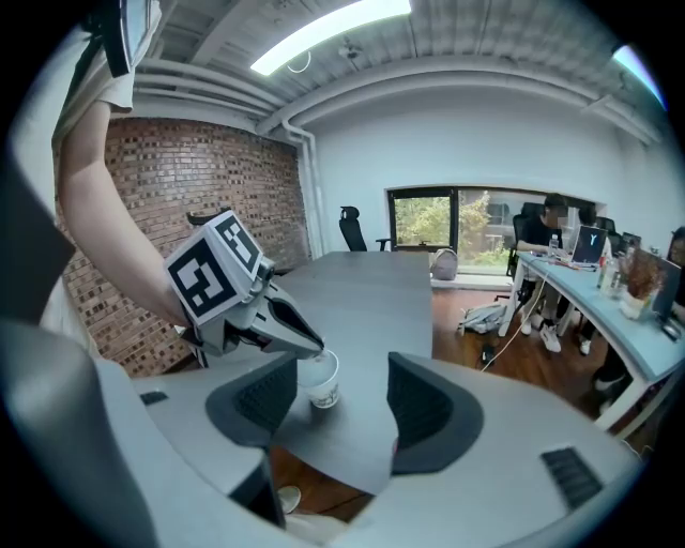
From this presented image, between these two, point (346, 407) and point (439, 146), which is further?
point (439, 146)

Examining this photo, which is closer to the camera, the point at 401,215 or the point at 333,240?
the point at 401,215

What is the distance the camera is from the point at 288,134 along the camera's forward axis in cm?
169.0

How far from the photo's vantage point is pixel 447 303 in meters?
1.643

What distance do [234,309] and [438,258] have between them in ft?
7.343

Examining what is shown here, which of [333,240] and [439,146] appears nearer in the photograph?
[439,146]

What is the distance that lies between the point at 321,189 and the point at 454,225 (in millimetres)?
1950

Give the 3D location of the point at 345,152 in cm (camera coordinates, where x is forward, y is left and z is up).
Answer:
(193.5, -2.2, 165.9)

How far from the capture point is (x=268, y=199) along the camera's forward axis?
188.9 centimetres

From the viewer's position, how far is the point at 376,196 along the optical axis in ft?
6.651

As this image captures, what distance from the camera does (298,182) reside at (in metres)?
2.346

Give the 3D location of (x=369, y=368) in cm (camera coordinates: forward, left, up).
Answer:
(30.0, -5.3, -19.7)

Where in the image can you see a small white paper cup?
(319, 382)

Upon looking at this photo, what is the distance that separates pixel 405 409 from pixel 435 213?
244.4 centimetres

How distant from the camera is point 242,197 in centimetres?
157.1

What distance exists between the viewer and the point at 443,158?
1547 mm

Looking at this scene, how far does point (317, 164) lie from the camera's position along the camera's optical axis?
2.041 metres

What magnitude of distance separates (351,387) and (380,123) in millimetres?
2583

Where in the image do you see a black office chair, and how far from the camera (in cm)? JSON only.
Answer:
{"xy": [352, 228], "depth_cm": 174.2}
